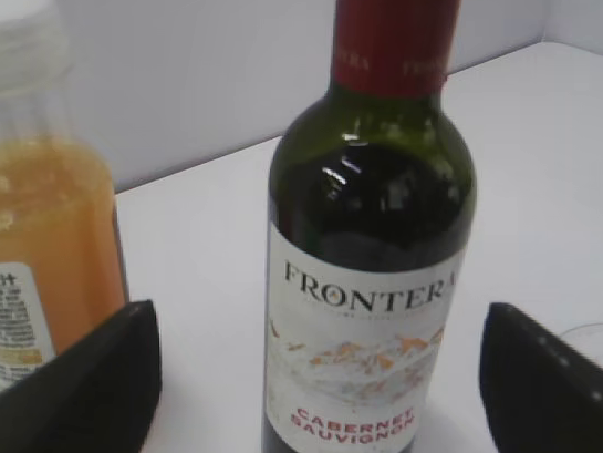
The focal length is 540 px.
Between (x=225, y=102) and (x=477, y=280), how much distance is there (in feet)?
0.838

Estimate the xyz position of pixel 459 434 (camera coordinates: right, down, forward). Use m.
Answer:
(0.075, 0.098, 0.262)

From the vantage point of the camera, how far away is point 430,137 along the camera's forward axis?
0.150m

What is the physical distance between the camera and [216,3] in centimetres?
41.8

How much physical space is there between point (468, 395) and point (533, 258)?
133 millimetres

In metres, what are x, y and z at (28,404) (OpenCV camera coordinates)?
(-0.039, 0.025, 0.081)

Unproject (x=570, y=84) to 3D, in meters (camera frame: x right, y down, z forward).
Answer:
(0.330, -0.174, 0.659)

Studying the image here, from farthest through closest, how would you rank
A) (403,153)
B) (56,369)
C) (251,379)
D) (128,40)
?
(128,40) > (251,379) > (403,153) > (56,369)

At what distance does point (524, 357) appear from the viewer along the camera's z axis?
9.6 centimetres

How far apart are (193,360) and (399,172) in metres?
0.198

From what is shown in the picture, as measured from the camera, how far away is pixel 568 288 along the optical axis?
34.8 centimetres

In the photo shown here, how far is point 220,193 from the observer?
1.453 ft

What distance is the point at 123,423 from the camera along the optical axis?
10.4 cm

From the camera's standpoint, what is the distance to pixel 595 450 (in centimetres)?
7.5

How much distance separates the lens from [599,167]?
48.4 centimetres

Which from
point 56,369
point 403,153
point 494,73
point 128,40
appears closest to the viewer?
point 56,369

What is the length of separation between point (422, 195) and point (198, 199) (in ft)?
1.007

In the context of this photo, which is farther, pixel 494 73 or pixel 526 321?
pixel 494 73

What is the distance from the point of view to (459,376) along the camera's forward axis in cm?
29.1

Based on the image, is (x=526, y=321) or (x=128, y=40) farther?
(x=128, y=40)

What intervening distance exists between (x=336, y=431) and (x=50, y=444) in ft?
0.431

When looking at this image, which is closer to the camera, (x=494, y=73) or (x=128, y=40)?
(x=128, y=40)

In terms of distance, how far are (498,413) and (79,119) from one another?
36.2 centimetres
